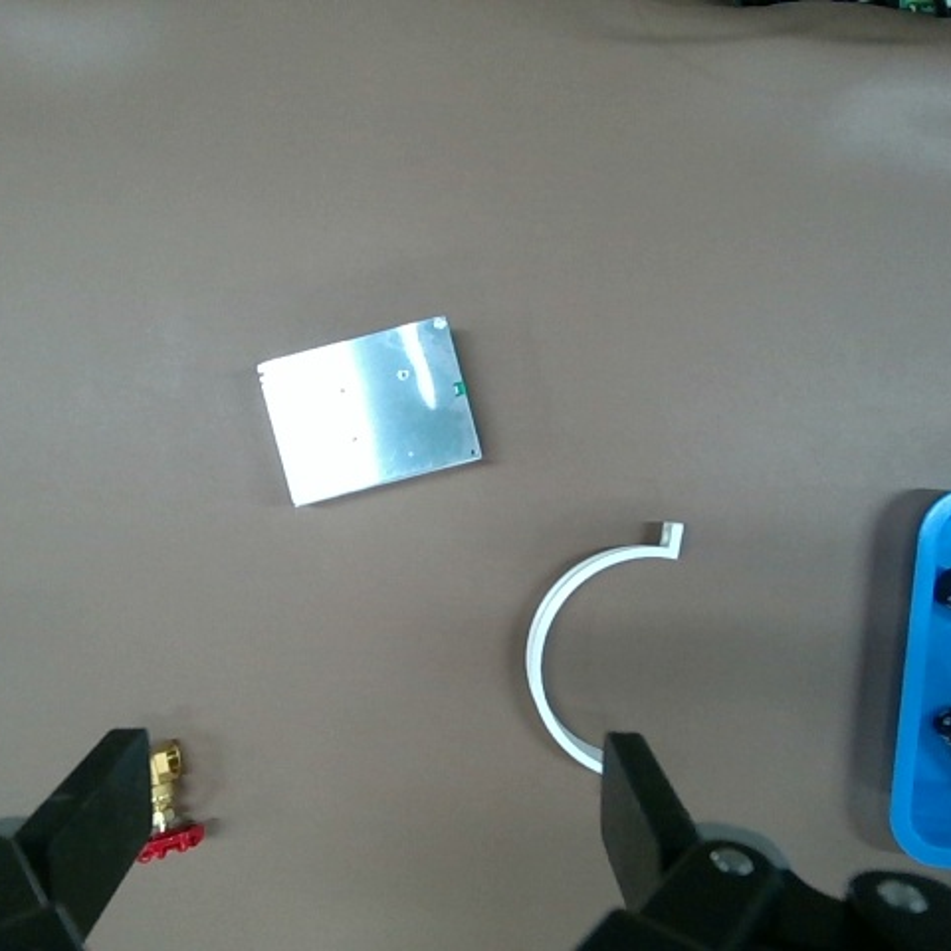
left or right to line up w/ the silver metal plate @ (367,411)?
left
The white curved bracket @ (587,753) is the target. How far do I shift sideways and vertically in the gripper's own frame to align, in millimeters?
right by 123 millimeters, down by 158 millimeters
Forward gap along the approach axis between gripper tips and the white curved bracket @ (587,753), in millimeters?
357 millimeters
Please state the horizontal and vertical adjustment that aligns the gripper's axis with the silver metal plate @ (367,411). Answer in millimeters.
left by 28 millimeters, up by 80 millimeters
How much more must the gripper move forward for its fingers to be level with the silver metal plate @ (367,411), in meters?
0.357 meters
